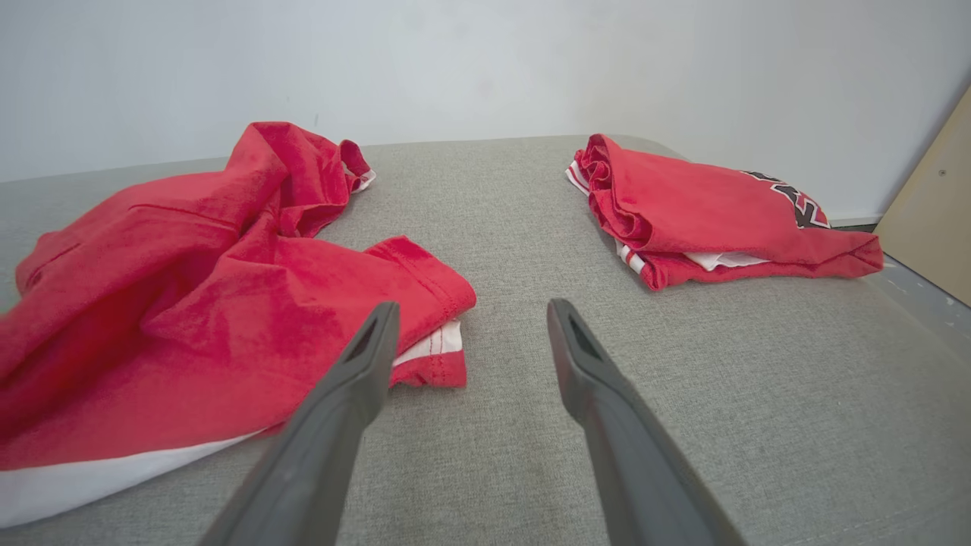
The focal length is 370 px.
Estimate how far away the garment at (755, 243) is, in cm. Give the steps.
Physical span: about 21.2 cm
Edge pixels: (588, 202), (874, 272)
Span in pixels = sqrt((874 - 588)^2 + (272 - 202)^2) = 294 px
Distance = focal length * physical span / span in pixels = 370 * 21.2 / 294 = 26.7 cm
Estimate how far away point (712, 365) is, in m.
0.20
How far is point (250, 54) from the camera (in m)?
0.52
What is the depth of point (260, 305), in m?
0.19
